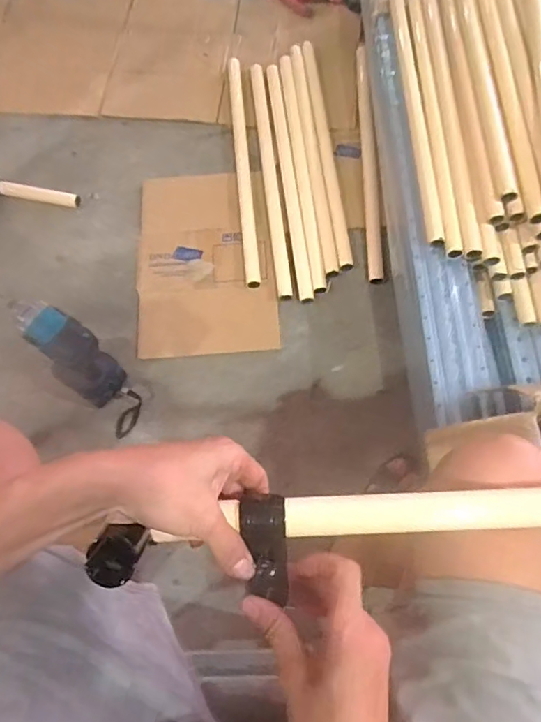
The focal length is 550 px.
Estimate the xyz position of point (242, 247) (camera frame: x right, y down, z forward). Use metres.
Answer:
(-0.055, -0.219, 1.061)

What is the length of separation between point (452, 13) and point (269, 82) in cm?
39.5

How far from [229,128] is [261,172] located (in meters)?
0.143

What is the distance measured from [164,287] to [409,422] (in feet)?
1.697

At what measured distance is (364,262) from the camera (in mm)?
1036

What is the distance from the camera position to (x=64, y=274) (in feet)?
3.505

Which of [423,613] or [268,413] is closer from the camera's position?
[423,613]

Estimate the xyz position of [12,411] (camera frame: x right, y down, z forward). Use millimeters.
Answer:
(-467, 92, 993)

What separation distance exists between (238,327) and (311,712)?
2.422ft

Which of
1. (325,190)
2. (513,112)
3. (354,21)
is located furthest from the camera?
(354,21)

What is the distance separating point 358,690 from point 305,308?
2.426ft

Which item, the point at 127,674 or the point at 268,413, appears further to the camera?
the point at 268,413

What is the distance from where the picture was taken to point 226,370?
988 mm

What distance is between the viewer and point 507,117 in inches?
35.08

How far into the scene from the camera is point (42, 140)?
1.192 metres

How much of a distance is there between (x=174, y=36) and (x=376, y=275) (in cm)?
80.0

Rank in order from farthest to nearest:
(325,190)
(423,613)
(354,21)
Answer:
1. (354,21)
2. (325,190)
3. (423,613)

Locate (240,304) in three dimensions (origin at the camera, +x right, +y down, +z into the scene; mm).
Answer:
(-57, -105, 1029)

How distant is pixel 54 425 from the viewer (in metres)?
1.006

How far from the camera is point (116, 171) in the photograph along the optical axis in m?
1.148

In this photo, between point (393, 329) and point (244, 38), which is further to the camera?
point (244, 38)

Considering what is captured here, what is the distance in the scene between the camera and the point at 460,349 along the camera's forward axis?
0.822 metres

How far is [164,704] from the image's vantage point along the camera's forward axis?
1.392 ft
